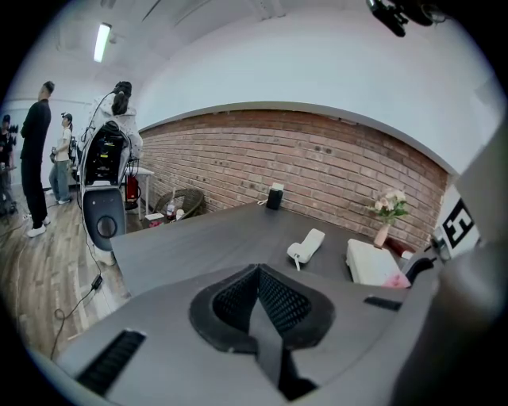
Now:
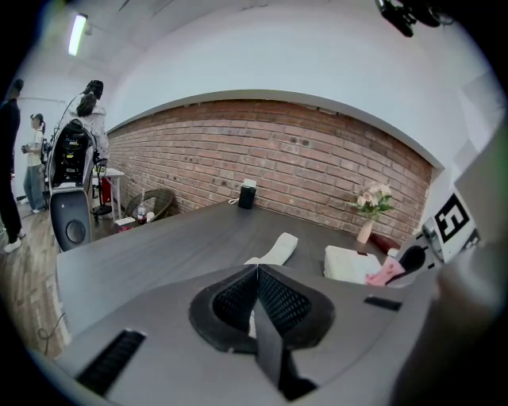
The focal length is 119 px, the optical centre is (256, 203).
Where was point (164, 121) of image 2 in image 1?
[193, 126]
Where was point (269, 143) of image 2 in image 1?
[295, 151]
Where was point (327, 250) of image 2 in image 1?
[349, 243]
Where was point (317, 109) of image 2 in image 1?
[338, 119]
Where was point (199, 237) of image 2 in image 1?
[244, 229]
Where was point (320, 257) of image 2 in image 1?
[342, 251]
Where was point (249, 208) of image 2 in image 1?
[276, 209]
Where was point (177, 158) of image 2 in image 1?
[207, 162]
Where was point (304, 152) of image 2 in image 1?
[327, 160]
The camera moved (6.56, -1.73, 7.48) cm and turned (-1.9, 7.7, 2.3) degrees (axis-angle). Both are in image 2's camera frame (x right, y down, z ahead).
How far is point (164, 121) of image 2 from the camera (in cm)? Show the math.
Match in image 1: (193, 126)
Lens distortion: too large to triangulate
Estimated depth ~ 87.4 cm
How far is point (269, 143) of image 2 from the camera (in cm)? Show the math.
Match in image 1: (295, 151)
Lens distortion: small
With the camera's turn undone = (295, 151) rotated by (1.9, -7.7, -2.3) degrees = (276, 147)
Parallax in x = 276 - 269 = 7 px, too small to triangulate
Estimated depth ~ 67.8 cm
